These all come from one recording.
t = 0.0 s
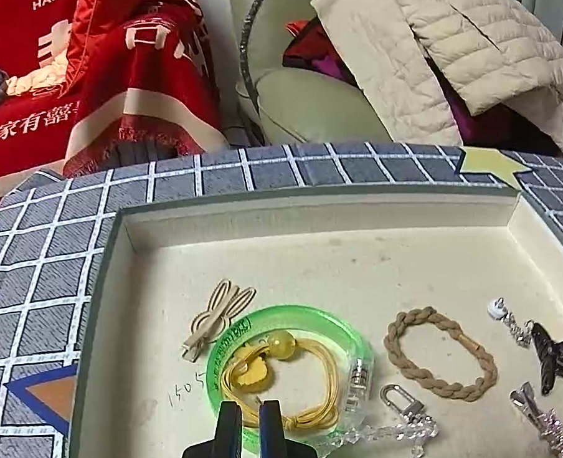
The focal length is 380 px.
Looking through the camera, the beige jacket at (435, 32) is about 55.3 centimetres away.
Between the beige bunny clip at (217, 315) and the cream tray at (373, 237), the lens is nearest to the beige bunny clip.
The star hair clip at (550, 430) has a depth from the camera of 14.1 centimetres.
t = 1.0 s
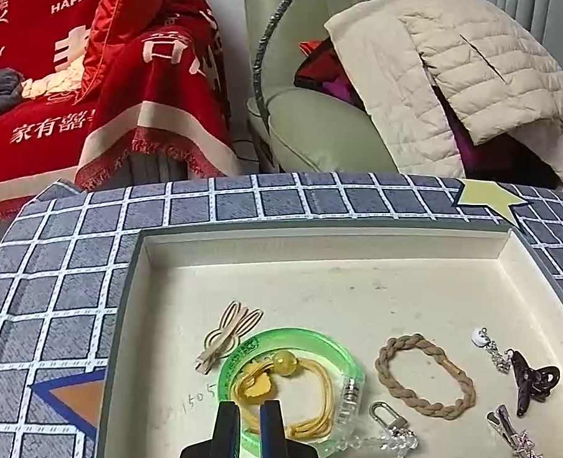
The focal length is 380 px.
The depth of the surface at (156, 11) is 98.7 centimetres.
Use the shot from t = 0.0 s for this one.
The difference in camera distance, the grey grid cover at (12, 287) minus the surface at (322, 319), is 3.7 centimetres.
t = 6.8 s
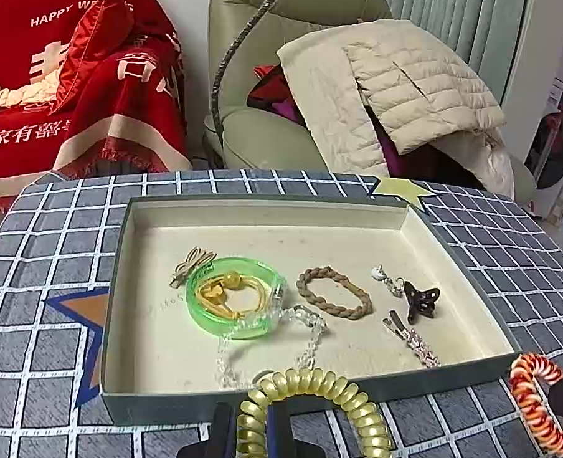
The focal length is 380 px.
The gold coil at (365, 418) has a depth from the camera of 12.0 centimetres.
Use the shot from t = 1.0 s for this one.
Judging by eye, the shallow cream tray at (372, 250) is 28.1 centimetres from the camera.
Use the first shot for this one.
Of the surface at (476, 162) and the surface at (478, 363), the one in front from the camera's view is the surface at (478, 363).
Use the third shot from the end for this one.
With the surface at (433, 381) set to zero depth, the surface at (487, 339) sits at 2.8 centimetres.
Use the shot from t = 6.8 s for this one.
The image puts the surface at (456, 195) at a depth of 56.0 centimetres.
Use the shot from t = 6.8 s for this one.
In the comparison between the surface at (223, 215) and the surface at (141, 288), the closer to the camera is the surface at (141, 288).
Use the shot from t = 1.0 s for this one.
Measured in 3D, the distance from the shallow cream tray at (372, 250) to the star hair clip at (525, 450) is 17.5 centimetres.
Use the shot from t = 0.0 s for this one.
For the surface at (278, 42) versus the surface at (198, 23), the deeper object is the surface at (198, 23).
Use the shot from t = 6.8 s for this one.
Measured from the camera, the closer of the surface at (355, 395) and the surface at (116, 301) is the surface at (355, 395).
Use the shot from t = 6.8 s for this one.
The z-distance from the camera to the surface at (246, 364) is 24.1 centimetres.
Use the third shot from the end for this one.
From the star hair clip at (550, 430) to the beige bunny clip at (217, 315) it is 19.0 centimetres.
